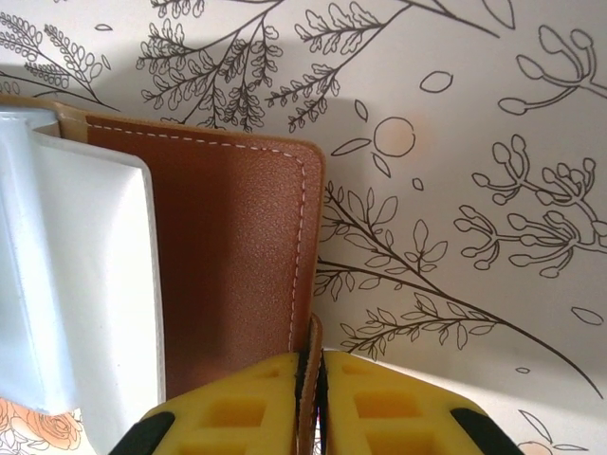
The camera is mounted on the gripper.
Current distance from fingertips to the brown wallet? Roughly is fine. ~5 cm
